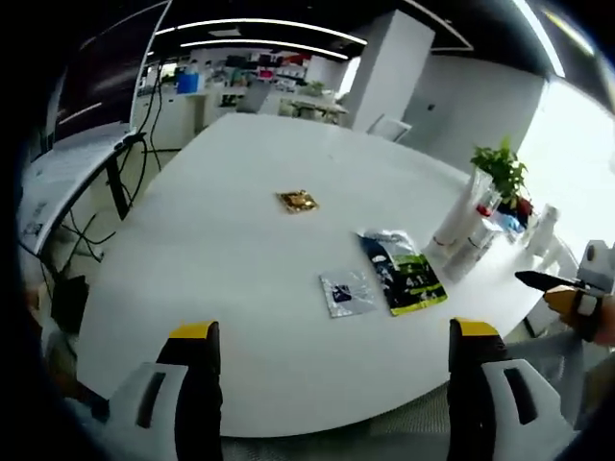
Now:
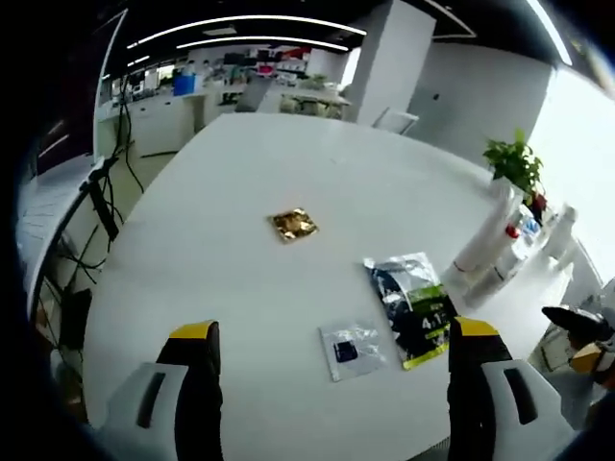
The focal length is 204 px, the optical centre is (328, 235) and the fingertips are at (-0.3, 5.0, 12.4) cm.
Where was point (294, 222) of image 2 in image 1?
[298, 199]
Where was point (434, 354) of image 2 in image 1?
[418, 307]
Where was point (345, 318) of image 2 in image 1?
[341, 269]
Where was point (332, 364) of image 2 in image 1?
[331, 303]
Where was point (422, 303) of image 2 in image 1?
[405, 265]
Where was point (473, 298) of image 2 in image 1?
[451, 266]
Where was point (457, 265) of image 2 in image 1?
[437, 239]
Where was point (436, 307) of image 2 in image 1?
[418, 271]
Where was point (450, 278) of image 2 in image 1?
[430, 251]
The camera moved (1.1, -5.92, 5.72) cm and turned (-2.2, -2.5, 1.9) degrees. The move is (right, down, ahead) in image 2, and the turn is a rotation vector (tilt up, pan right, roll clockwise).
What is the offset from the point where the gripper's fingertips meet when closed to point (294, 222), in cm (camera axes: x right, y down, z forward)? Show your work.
In image 1: (298, 199)
Lens distortion: small
Corrected for the turn = (298, 199) rotated by (2.2, 2.5, -1.9) degrees = (306, 192)
Shift in y = 192 - 222 = -30 px
Pixels from centre = 192 - 235 = -43 px
Depth = (focal length * move down - pixels from centre * move ahead) / shift = (204 * (-5.92) - (-43) * 5.72) / (-30) = (-1207.68 - (-245.96)) / (-30) = -961.72 / (-30) = 32.1 cm
Right of the camera ~ -5.3 cm
Down from the camera ~ -2.2 cm
Offset = (right, down, depth) - fingertips = (-5.3, -2.2, 32.1) - (-0.3, 5.0, 12.4) = (-5.0, -7.2, 19.7) cm
Would the fingertips close on that exact spot? no
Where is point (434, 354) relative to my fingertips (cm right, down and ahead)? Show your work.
In image 1: (418, 307)
Lens distortion: too large to triangulate
Estimated depth ~ 19.5 cm
Right of the camera ~ 13.2 cm
Down from the camera ~ 14.7 cm
Offset = (right, down, depth) - fingertips = (13.2, 14.7, 19.5) - (-0.3, 5.0, 12.4) = (13.5, 9.7, 7.1) cm
Would the fingertips close on that exact spot? no
